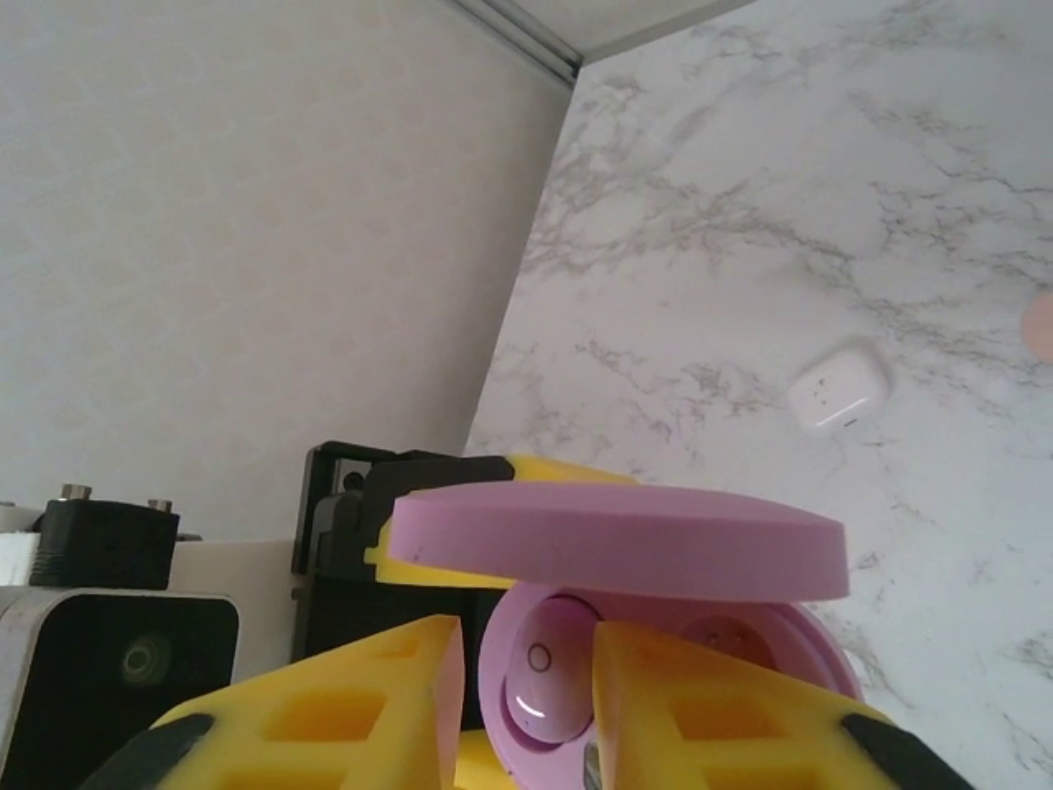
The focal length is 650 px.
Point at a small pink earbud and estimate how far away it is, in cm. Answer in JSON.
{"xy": [550, 667], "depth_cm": 9.7}
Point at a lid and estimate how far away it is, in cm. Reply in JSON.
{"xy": [655, 542], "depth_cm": 6.2}
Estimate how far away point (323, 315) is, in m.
0.695
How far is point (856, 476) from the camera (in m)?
0.400
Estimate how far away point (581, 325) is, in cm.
64.4
